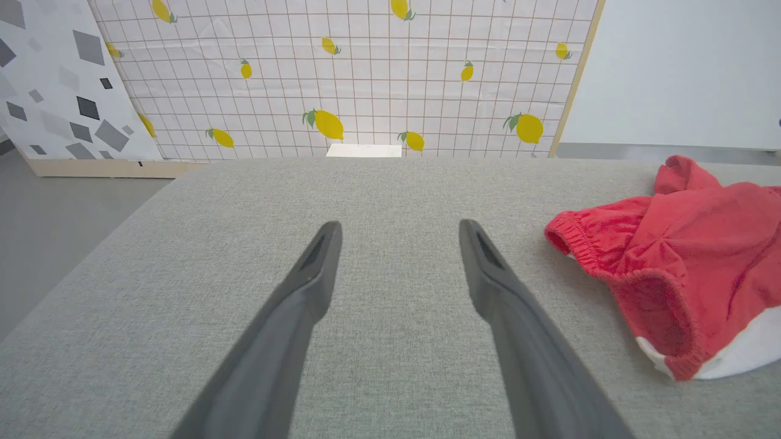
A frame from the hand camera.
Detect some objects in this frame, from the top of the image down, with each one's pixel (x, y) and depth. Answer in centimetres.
1. lemon print grid backdrop: [214, 80]; 82.2 cm
2. white board: [335, 149]; 90.5 cm
3. red garment: [688, 265]; 20.0 cm

